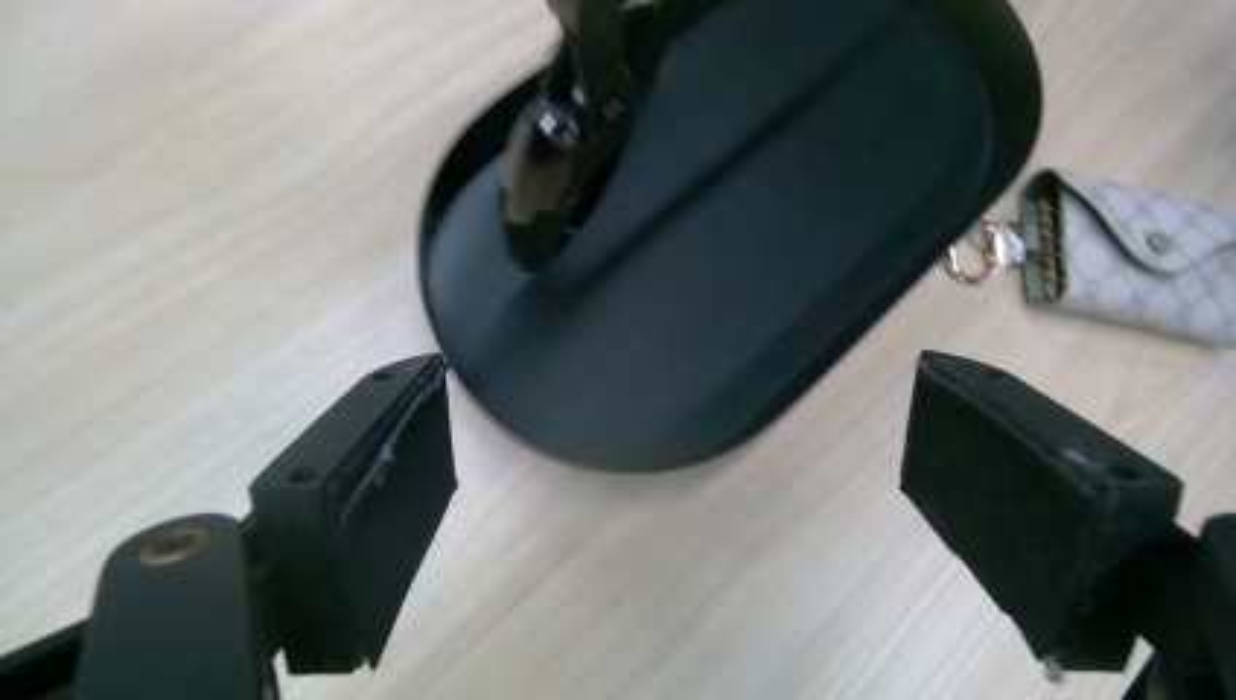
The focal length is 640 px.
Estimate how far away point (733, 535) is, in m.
0.239
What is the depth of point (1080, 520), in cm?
6.5
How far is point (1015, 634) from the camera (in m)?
0.251
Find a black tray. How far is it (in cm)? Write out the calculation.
Position in the image: (838, 118)
Edges: (676, 44), (809, 383)
Apparent span = √((809 − 676)² + (383 − 44)²) = 364 px
Physical span ≈ 15.8 cm
Depth = focal length × physical span / apparent span = 640 × 15.8 / 364 = 27.8 cm
